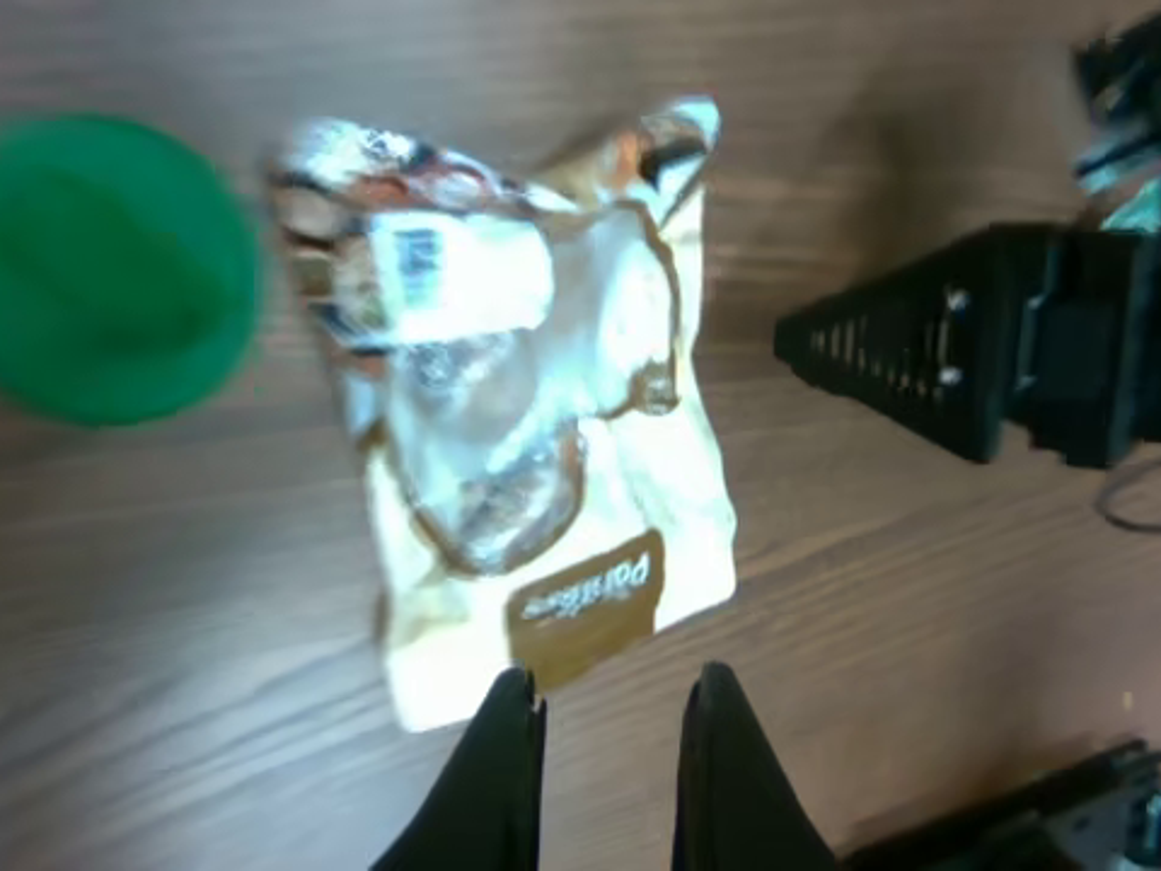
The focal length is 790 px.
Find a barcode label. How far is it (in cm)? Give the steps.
Position in the image: (414, 240)
Opposite edges: (418, 228), (418, 306)
Apparent span = 306 - 228 = 78 px
Physical span ≈ 2.2 cm
Distance from the camera = focal length * physical span / apparent span = 790 * 2.2 / 78 = 22.3 cm
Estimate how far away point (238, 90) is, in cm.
23.7
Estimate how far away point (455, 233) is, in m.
0.23
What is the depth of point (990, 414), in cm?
21.7
